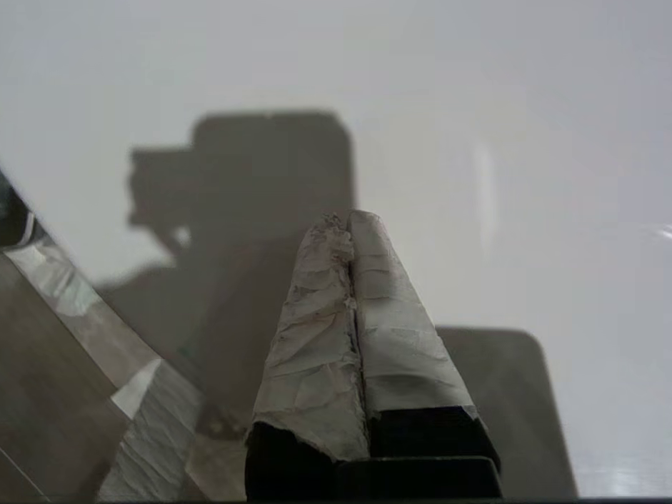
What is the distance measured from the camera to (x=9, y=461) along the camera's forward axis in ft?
1.616

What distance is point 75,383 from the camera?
693 mm

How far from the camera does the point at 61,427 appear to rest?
607 millimetres

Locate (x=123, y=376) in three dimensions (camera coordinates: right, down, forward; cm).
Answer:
(-37.1, 21.8, 78.2)

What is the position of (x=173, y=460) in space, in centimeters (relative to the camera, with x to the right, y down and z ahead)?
(-21.6, 27.7, 59.6)

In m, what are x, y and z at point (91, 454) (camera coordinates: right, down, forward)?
(-0.347, 0.289, 0.629)

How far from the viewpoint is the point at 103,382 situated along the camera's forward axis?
2.505ft

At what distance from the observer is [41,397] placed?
23.82 inches

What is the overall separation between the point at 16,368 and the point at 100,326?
0.170 meters

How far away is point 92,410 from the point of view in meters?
0.690

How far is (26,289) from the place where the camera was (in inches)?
27.94

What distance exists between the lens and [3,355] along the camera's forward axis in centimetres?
58.1

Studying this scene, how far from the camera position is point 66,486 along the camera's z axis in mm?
550
